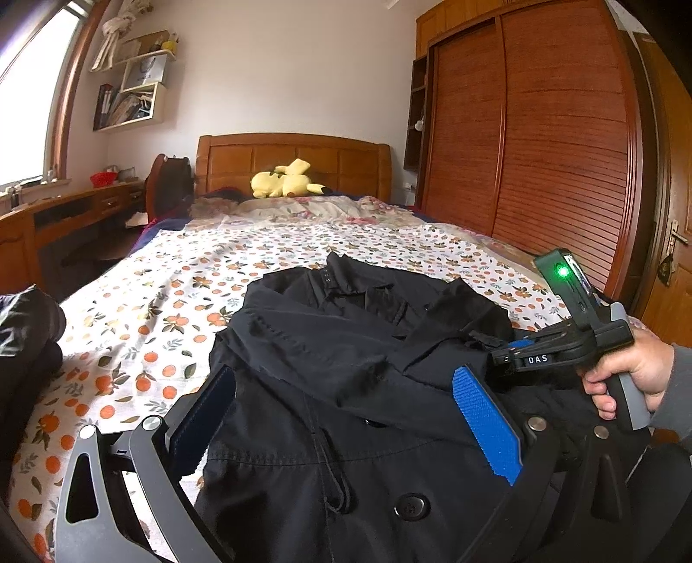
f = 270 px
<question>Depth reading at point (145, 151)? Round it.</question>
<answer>142 cm</answer>
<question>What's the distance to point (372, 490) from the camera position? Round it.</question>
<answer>16 cm</answer>
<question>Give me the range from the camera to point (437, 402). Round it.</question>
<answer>24 cm</answer>
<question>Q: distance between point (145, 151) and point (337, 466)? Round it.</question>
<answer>233 cm</answer>
